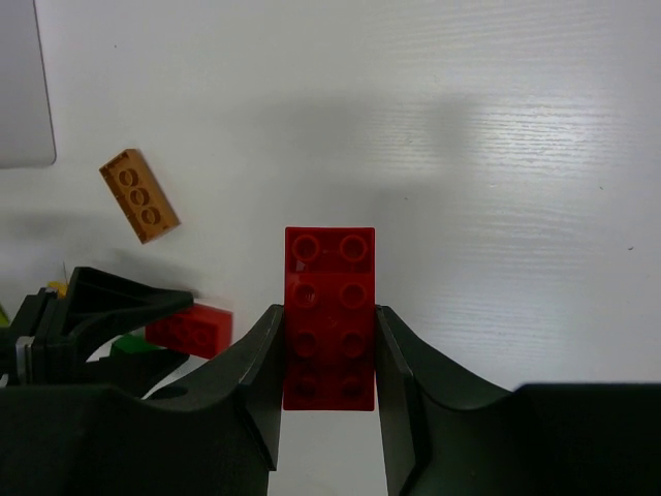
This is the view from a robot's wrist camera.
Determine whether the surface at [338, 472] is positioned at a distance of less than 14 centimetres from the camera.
No
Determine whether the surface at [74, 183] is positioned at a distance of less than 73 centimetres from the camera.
Yes
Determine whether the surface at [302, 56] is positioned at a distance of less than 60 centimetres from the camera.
Yes
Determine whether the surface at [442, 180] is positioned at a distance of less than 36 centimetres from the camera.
Yes
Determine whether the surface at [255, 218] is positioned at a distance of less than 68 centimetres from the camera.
Yes
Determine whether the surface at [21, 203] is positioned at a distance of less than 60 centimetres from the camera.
Yes
